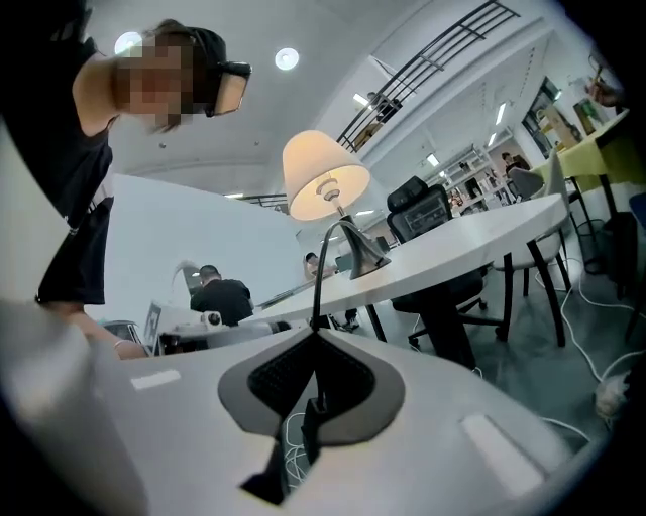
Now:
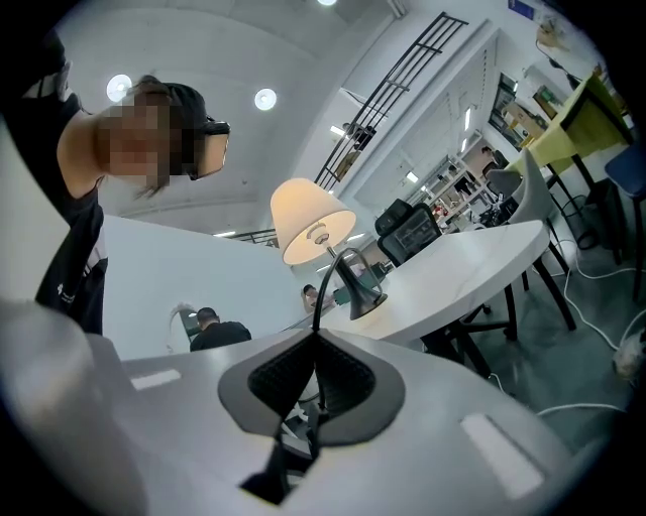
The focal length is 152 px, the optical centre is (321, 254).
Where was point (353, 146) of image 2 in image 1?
[376, 117]
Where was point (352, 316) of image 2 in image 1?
[352, 277]
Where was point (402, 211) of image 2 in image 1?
[417, 189]
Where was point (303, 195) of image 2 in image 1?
[317, 145]
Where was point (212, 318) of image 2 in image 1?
[214, 275]
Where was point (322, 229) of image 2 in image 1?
[333, 185]
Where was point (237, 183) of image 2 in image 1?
[249, 144]
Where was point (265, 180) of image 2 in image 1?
[279, 143]
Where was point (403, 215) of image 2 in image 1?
[417, 194]
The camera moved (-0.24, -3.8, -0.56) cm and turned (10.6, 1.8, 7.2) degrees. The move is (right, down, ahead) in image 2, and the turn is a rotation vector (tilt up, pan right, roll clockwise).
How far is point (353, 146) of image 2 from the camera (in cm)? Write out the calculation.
Same point in image 1: (376, 117)
Lens distortion: too large to triangulate
Estimated depth ~ 307.8 cm
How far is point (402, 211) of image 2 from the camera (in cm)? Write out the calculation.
Same point in image 1: (417, 189)
Lens distortion: too large to triangulate
Estimated depth ~ 108.3 cm
